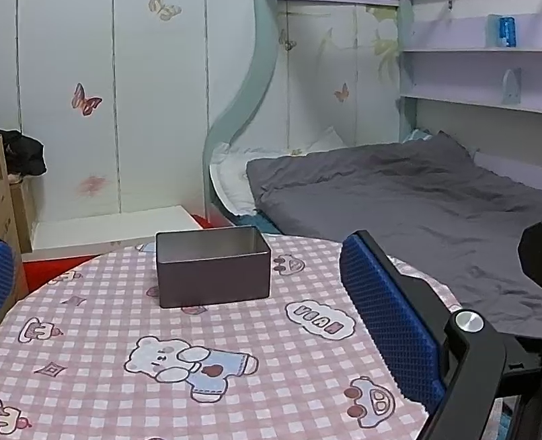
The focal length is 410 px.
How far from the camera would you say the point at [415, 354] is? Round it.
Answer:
0.08 meters
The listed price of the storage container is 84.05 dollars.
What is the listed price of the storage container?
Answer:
The listed price of the storage container is 84.05 dollars.
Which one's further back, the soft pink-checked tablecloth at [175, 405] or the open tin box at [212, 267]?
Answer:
The open tin box
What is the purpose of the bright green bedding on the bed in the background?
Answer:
The bedding is grey rather than bright green, and it appears to serve as a cover for the bed.
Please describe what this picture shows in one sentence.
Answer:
The picture shows a dark open box on a pink checked cloth with cartoon designs, with blue-padded gripper parts at the edges and a bed with grey bedding in the background.
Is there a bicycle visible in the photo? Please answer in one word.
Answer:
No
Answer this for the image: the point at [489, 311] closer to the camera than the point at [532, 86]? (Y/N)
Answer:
Y
